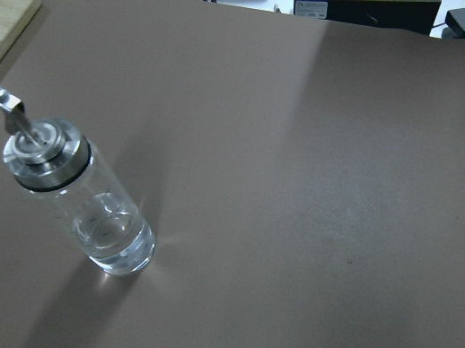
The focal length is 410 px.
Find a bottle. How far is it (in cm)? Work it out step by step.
Position in the image: (60, 168)
Opposite edges: (42, 200), (97, 149)
Span in the image = √((97 - 42)² + (200 - 149)²) = 75 px
Actual span ≈ 5.1 cm
Depth = focal length × actual span / span in the image = 410 × 5.1 / 75 = 27.9 cm
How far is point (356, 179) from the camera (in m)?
0.448
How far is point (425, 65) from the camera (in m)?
0.521
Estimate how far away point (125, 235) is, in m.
0.364
